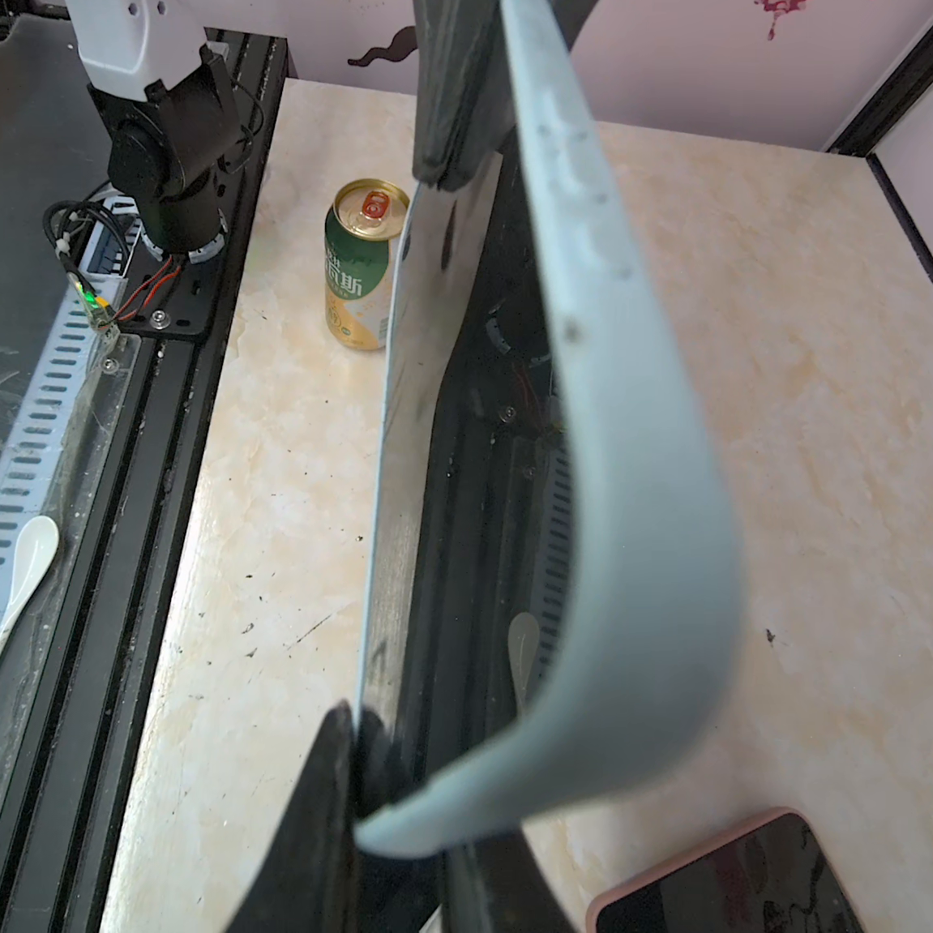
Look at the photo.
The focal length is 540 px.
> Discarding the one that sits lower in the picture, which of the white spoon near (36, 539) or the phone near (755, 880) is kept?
the white spoon
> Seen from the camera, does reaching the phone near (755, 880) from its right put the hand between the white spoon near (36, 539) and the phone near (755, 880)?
no
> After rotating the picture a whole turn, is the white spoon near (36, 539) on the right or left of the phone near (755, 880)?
left
